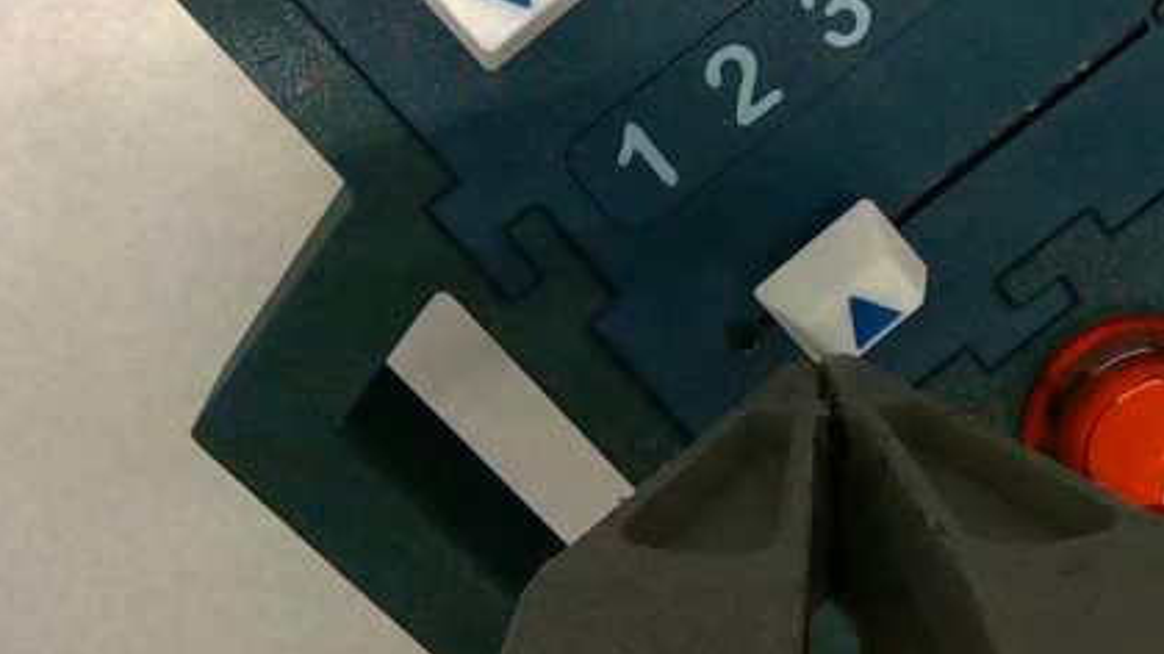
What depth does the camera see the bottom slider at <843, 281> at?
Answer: It's roughly 0.149 metres from the lens.
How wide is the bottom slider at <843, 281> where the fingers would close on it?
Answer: Probably around 0.019 metres.
